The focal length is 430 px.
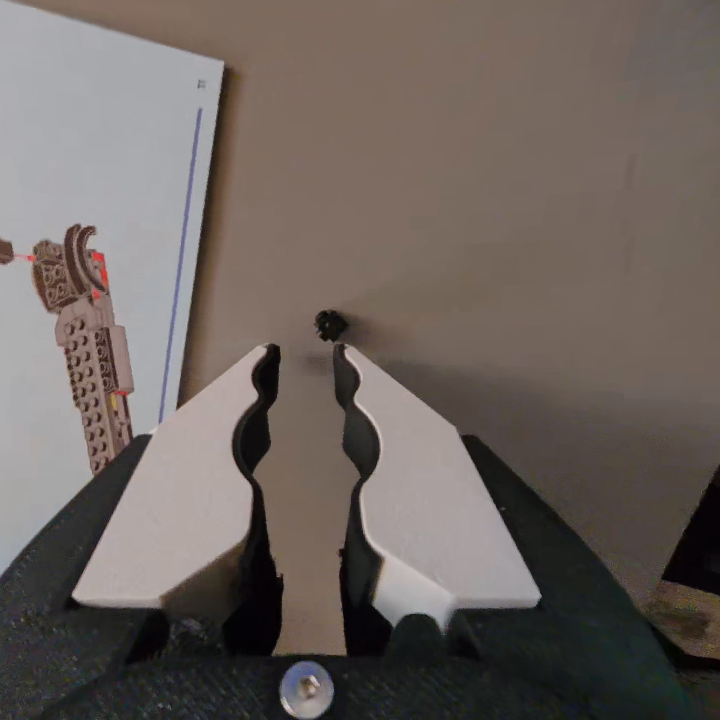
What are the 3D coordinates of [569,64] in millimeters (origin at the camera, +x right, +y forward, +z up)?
(70, 169, 100)

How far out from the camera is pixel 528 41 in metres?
0.164

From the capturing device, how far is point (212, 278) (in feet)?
0.486

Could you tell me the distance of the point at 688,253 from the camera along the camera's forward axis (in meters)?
0.193

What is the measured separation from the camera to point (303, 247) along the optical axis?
0.155 metres

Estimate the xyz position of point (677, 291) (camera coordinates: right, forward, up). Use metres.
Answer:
(0.125, 0.195, 0.025)

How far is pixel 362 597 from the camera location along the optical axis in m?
0.072

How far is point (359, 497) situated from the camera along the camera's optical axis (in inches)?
3.08

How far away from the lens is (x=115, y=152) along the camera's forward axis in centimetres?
13.5

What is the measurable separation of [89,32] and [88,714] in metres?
0.170

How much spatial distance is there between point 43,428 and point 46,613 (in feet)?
0.354

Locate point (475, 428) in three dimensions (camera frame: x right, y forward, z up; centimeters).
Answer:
(4.5, 18.2, -2.9)

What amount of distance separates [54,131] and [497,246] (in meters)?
0.153

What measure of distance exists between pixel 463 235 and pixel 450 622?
137 millimetres

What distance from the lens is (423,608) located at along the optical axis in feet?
0.207

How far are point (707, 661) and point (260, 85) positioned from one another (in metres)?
0.412

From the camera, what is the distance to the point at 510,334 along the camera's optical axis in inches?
7.06
